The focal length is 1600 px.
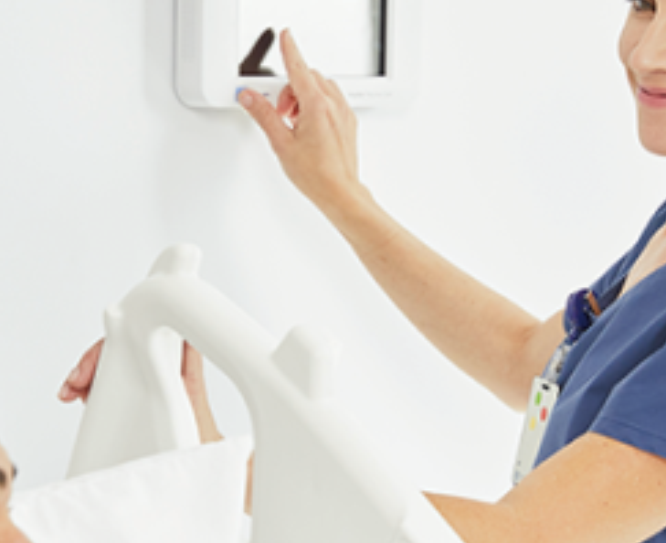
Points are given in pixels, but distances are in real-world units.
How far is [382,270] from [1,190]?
0.40m

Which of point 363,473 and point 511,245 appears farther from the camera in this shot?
point 511,245

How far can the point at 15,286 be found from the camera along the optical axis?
1.62m

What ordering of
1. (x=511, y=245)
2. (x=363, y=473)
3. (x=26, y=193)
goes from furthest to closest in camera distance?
(x=511, y=245) → (x=26, y=193) → (x=363, y=473)

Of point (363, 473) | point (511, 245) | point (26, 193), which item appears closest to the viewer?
point (363, 473)

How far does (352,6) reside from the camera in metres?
1.76

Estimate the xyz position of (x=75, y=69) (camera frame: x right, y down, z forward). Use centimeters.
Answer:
(-26, -20, 163)

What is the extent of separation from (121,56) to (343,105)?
24 cm

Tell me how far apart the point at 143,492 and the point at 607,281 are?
567 mm

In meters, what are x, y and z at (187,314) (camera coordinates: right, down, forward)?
(-0.12, 0.03, 1.29)

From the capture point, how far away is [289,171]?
170 centimetres

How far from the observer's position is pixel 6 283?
5.30 ft

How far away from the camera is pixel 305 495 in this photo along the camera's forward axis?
120 centimetres

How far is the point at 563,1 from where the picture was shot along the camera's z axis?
193cm

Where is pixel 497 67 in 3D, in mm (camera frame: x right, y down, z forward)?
(188, -233, 1897)

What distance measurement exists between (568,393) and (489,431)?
54cm

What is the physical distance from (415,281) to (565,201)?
35 centimetres

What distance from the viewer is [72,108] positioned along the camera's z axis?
1636 millimetres

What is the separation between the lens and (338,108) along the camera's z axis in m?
1.69

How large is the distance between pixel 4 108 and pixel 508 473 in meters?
0.78

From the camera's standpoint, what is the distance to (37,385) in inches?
64.7

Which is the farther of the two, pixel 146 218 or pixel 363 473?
pixel 146 218
